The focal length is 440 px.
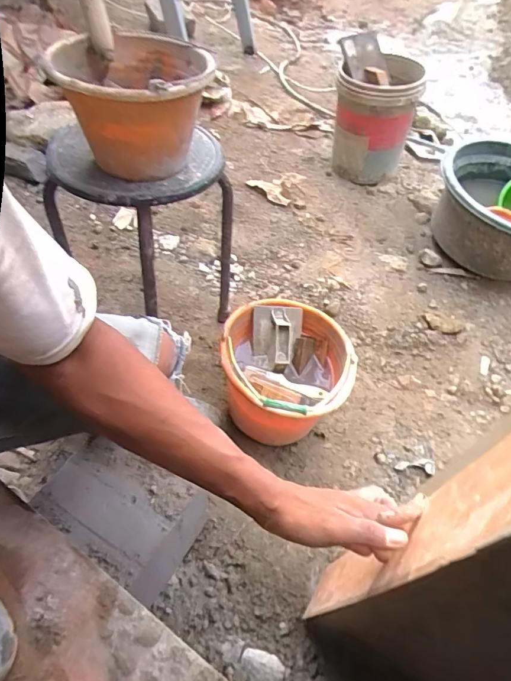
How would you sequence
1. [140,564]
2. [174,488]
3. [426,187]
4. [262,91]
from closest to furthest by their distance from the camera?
[140,564]
[174,488]
[426,187]
[262,91]

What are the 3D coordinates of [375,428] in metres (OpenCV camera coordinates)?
(0.290, 0.213, 1.066)

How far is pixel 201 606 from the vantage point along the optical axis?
783 mm

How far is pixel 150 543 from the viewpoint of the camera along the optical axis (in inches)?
24.52

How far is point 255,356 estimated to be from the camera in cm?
100.9

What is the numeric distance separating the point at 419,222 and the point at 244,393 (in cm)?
113.4

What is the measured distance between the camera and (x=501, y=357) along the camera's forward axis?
1.244m

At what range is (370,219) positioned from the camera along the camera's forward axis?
1.600 m

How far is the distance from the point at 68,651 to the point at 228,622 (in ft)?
1.172

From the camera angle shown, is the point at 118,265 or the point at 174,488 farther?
the point at 118,265

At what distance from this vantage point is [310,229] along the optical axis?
1.514 m

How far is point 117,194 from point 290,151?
4.311 ft

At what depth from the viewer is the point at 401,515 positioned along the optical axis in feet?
1.454

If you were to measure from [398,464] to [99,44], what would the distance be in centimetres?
100.3

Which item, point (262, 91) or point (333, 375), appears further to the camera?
point (262, 91)

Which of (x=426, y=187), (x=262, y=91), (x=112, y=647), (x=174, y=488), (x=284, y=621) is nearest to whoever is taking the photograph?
(x=112, y=647)

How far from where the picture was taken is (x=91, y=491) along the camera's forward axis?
2.157 ft

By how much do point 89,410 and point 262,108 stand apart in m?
1.975

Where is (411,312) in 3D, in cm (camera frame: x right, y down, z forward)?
(46.4, -8.4, 130.9)

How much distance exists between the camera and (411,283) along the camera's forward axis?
4.580 feet

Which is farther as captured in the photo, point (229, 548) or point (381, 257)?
point (381, 257)

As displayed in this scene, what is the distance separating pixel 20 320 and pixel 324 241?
4.148ft

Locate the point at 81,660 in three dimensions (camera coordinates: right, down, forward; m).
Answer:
(-0.192, 0.352, 0.491)
